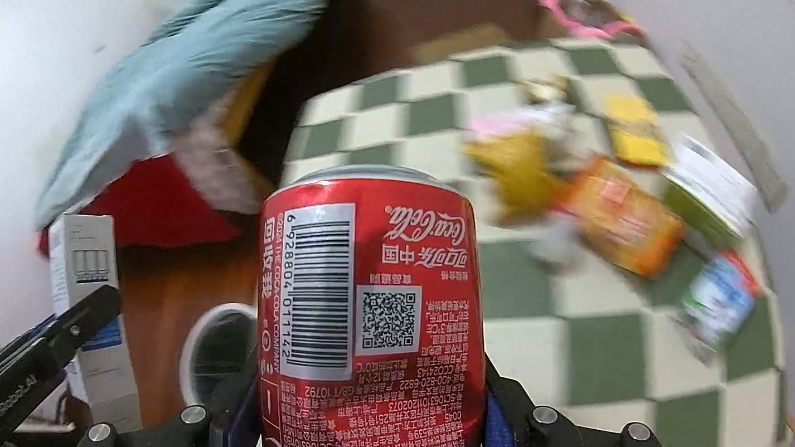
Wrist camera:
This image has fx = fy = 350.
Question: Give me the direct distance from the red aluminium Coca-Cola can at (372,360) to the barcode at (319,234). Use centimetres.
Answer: 3.0

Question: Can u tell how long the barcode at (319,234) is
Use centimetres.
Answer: 3.9

